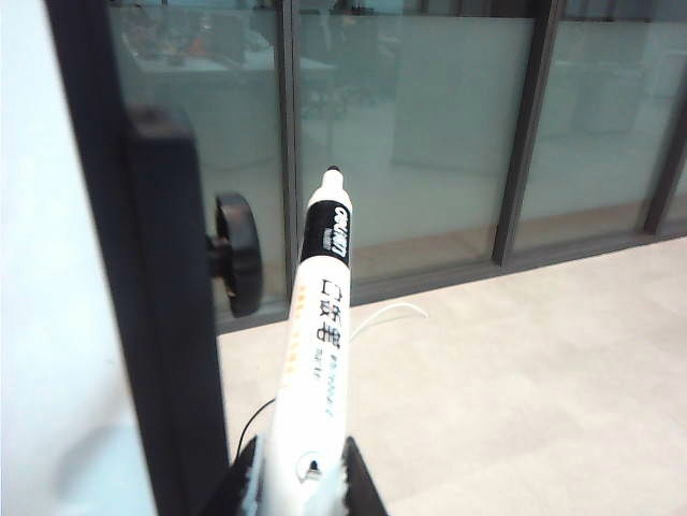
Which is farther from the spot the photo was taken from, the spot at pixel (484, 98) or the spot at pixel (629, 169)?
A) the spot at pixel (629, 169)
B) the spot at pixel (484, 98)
A)
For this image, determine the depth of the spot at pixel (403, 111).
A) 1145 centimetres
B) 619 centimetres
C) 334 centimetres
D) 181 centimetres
D)
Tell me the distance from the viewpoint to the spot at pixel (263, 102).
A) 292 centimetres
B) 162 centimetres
B)
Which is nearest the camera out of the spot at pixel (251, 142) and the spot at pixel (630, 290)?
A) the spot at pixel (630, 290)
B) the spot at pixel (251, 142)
B)
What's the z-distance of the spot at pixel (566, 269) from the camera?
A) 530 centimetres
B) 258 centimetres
B)
